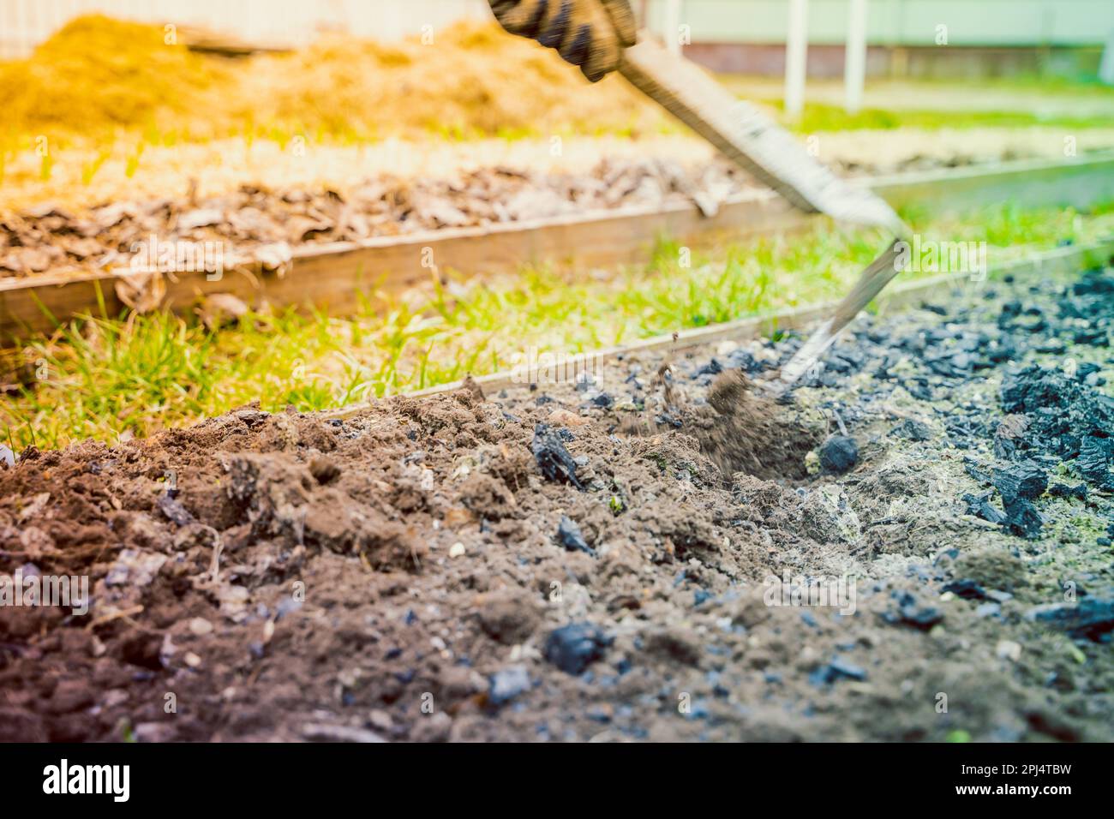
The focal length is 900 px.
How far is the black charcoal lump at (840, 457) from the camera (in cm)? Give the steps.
Edges: (817, 454), (858, 454)
Physical span: about 12.4 cm
Apparent span = 858 - 817 = 41 px
Depth = focal length * physical span / apparent span = 900 * 12.4 / 41 = 272.2 cm
